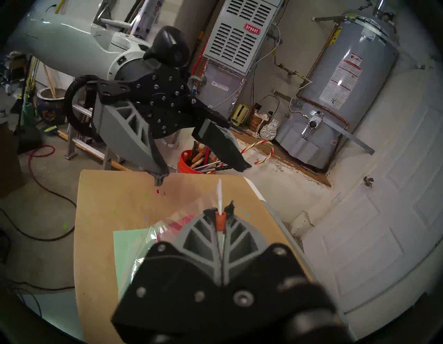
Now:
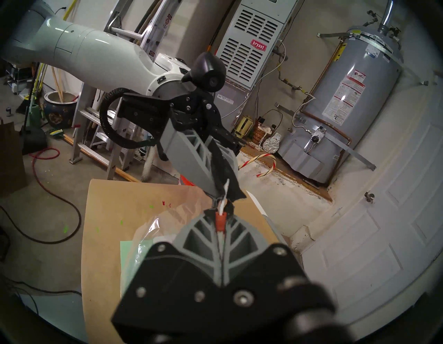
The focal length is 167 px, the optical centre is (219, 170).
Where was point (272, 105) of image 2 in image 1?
[268, 91]
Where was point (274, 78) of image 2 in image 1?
[270, 63]
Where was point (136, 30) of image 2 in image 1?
[125, 20]
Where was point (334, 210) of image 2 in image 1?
[333, 195]
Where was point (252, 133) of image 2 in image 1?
[248, 120]
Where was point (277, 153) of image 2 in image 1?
[274, 140]
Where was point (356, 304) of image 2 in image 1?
[358, 289]
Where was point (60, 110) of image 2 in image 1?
[53, 106]
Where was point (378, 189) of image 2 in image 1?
[378, 173]
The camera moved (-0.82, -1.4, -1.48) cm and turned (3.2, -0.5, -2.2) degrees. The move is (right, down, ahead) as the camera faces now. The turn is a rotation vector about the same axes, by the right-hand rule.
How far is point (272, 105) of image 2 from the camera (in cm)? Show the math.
Match in image 1: (268, 91)
Lens distortion: small
Without the rotation = (268, 91) rotated by (-3.2, 0.5, 2.2) degrees = (271, 104)
Disparity in x = 271 - 272 = -1 px, too small to triangulate
Depth by eye ~ 184.4 cm
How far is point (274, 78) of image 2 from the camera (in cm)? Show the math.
Match in image 1: (270, 63)
Lens distortion: too large to triangulate
Depth by eye ~ 173.0 cm
